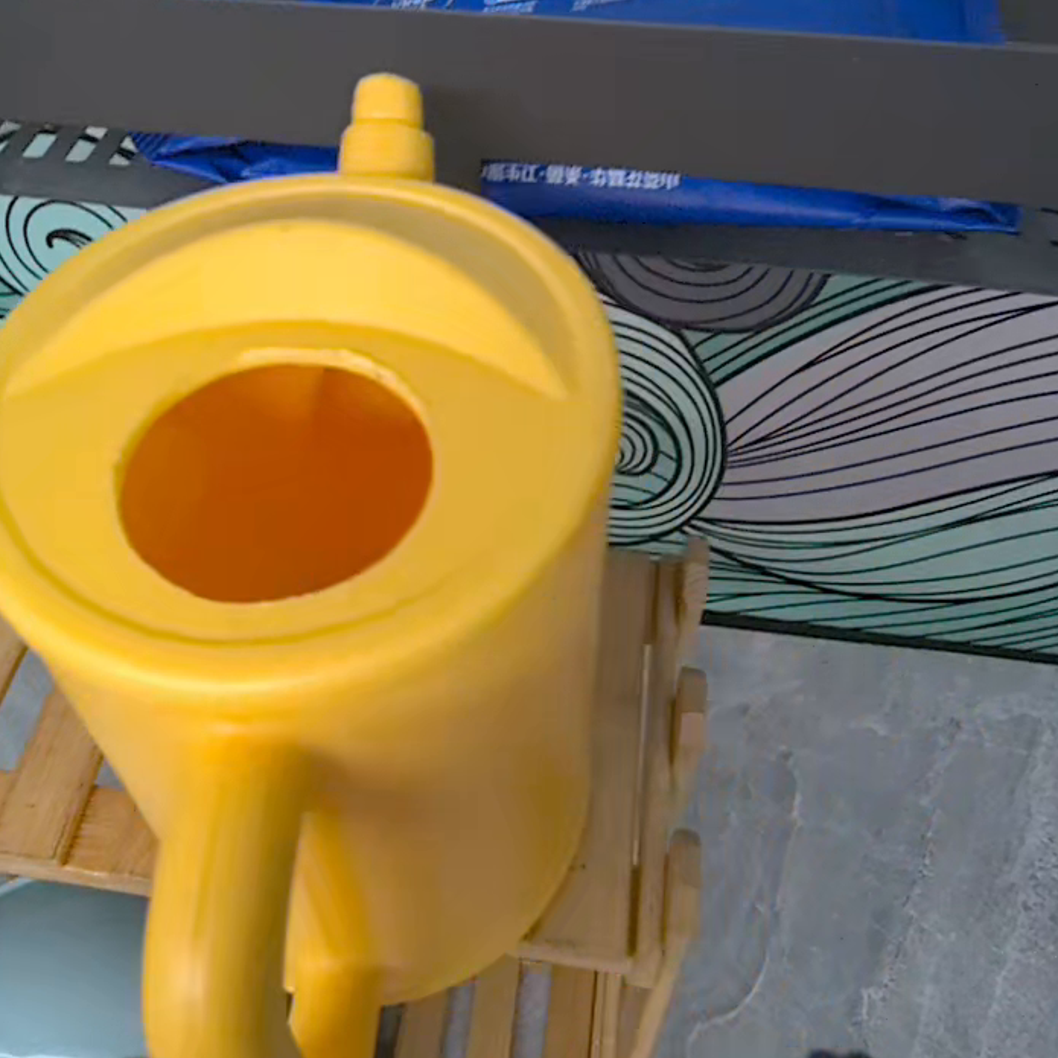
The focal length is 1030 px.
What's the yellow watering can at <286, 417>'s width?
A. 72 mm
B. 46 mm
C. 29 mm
A

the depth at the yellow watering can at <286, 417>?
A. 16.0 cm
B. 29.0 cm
A

